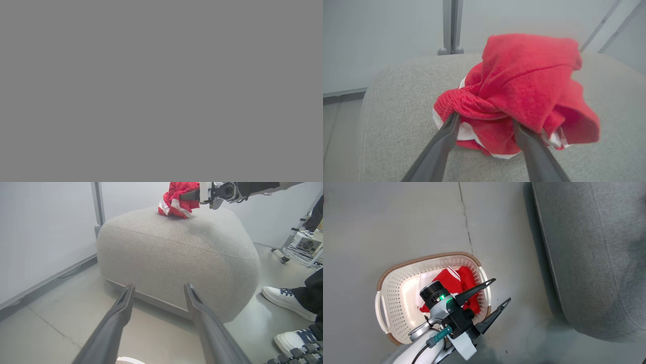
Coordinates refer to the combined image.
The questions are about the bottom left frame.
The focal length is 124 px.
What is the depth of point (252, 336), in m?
0.470
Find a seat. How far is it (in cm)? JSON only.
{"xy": [177, 258], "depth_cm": 33.2}
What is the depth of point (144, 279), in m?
0.404
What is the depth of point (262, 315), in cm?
56.1
